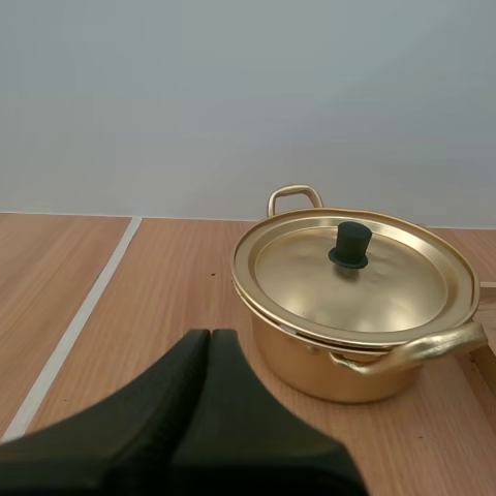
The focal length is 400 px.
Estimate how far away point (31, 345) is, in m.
0.311
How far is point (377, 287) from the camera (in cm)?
26.2
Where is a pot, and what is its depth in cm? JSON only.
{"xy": [362, 345], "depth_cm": 21.5}
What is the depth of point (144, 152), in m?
0.458
